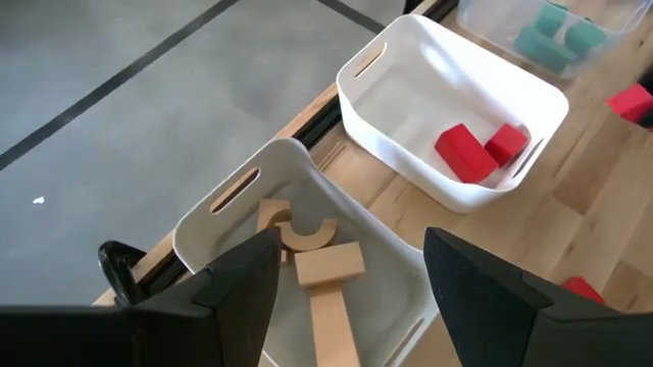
From the camera's view, which of the two is not the rightmost: the green block seen at (x=536, y=46) or the plain wood block seen at (x=330, y=264)?
The plain wood block
If the arm picks up objects in order from the left of the image to the right, which does it grab first, the plain wood block seen at (x=330, y=264) or the green block seen at (x=536, y=46)?
The plain wood block
If every pixel's y were replaced by height minus y, which side would the red block seen at (x=470, y=161) land on, left or right?
Right
If you rotated this photo by 180 degrees, would the plain wood block seen at (x=330, y=264) be the higher of the two, compared with the green block seen at (x=536, y=46)?
Yes
Is nudging the red block seen at (x=470, y=161) to the right in the camera frame the way to close the gap between it and the gripper?
No
